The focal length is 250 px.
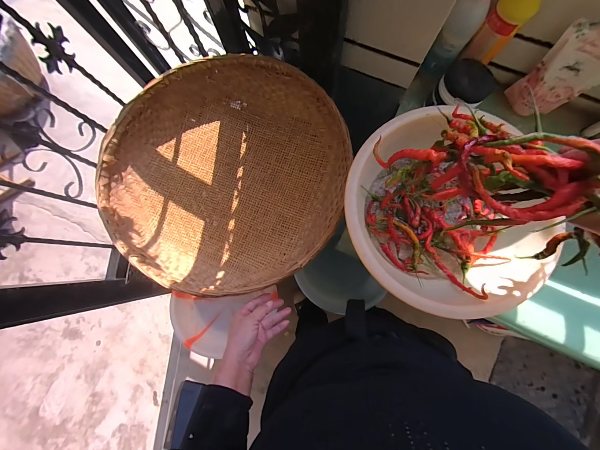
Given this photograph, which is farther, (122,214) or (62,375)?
(62,375)

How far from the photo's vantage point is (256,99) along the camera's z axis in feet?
2.002

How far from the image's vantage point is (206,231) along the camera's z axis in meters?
0.566

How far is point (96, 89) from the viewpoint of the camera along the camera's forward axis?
0.740m

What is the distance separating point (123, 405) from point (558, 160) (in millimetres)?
1622

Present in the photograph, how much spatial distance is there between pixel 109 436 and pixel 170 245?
3.943ft

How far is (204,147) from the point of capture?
0.609 m

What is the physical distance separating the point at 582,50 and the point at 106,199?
0.911 m

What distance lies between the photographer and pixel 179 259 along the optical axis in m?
0.536

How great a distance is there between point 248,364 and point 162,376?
106.7 cm

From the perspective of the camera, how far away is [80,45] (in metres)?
0.696

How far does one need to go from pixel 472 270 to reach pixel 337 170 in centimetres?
31.9

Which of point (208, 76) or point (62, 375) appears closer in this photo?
point (208, 76)

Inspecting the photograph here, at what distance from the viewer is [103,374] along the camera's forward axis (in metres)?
1.156

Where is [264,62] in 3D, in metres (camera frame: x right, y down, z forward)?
(-0.078, -0.353, 0.552)

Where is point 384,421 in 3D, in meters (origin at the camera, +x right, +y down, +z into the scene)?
(0.067, 0.157, 0.202)

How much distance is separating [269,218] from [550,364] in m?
1.317

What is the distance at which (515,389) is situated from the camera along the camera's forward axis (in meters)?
1.036

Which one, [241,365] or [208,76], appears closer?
[241,365]

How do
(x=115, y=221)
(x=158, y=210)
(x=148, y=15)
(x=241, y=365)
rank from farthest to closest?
(x=148, y=15) > (x=158, y=210) > (x=115, y=221) > (x=241, y=365)

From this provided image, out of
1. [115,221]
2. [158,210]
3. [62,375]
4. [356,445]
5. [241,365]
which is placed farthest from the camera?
[62,375]

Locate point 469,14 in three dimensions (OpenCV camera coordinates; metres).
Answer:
(0.280, -0.348, 0.420)

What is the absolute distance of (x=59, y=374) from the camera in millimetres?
1201
